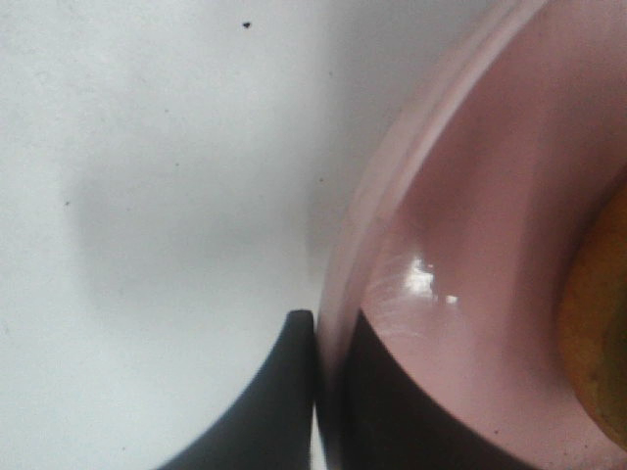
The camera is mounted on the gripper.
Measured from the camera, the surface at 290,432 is 3 in away.
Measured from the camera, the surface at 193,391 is 6 in away.
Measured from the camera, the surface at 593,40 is 5 in away.
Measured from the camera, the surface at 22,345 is 5 in away.
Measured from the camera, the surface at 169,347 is 5 in away.
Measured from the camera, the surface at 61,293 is 5 in away.
